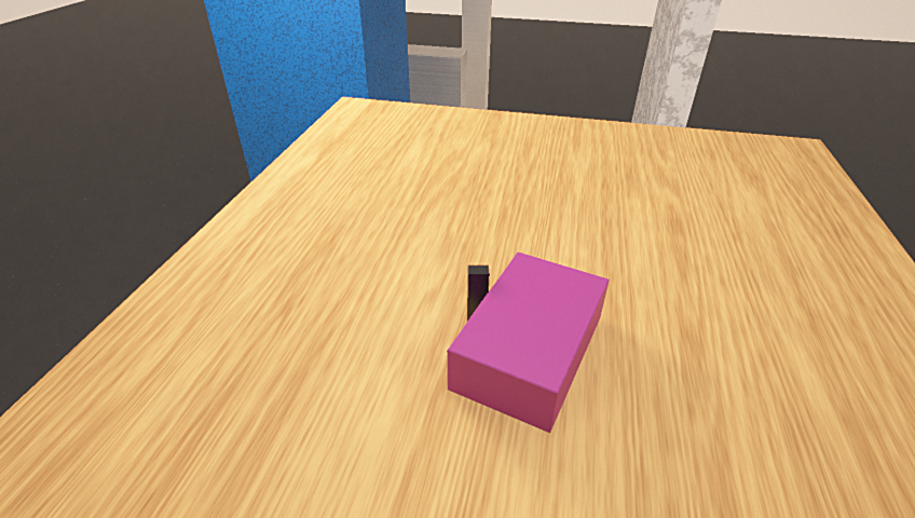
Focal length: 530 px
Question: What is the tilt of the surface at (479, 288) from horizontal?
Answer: 90°

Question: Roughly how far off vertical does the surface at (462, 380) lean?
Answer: 0°

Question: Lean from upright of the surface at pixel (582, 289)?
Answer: 90°

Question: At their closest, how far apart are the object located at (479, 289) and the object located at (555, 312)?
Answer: 4 mm

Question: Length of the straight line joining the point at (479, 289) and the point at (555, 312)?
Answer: 64 mm

